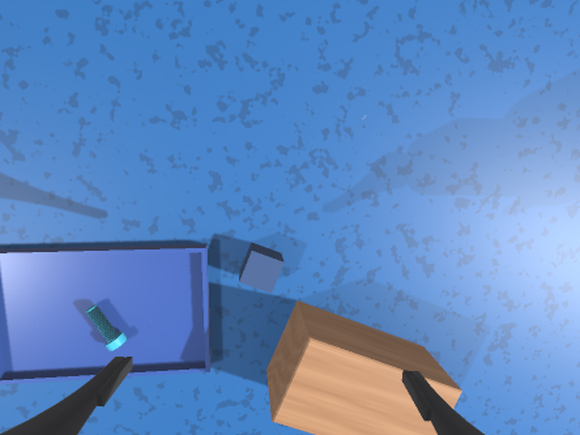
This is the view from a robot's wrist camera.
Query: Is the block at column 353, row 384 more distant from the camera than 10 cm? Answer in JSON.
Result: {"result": true}
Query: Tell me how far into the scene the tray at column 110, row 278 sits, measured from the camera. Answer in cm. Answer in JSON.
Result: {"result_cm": 26.0}
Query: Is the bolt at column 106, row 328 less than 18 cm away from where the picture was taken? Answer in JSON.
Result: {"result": false}
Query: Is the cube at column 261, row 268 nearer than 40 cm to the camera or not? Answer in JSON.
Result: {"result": true}
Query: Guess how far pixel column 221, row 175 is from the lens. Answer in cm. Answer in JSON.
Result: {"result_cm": 25.9}
